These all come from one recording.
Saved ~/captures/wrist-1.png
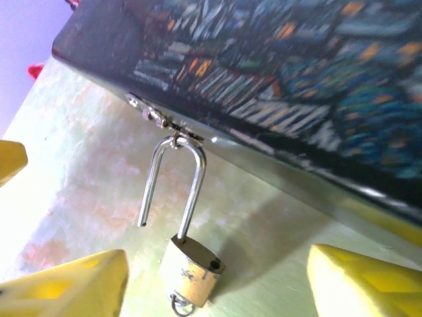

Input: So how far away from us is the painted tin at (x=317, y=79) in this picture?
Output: ~0.049 m
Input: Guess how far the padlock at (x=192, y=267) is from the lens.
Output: ~0.122 m
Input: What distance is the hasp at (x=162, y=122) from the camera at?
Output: ~0.092 m
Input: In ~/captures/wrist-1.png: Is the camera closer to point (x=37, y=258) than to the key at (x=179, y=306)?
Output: no
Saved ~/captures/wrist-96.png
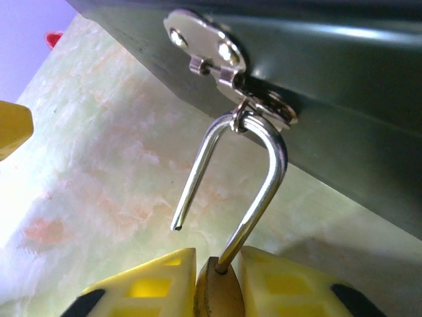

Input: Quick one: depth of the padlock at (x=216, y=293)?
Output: ~0.077 m
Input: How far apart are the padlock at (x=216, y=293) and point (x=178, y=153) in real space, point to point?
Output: ~0.092 m
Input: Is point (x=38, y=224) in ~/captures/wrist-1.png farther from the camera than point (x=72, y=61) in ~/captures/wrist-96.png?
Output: no
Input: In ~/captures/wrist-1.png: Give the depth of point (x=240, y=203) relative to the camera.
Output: ~0.145 m
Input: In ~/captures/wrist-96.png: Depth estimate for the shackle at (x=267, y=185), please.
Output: ~0.064 m
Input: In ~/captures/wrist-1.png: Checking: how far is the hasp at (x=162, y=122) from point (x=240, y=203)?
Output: ~0.074 m
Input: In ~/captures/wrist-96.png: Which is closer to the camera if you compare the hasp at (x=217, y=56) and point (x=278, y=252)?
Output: the hasp at (x=217, y=56)
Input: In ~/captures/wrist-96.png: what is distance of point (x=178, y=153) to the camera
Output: ~0.155 m
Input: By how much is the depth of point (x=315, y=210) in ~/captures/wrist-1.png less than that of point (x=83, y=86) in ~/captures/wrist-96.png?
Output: 0.164 m
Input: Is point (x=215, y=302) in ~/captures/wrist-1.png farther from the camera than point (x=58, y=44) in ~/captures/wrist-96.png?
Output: no
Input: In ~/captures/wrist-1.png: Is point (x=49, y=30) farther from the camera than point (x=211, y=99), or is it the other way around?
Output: point (x=49, y=30)
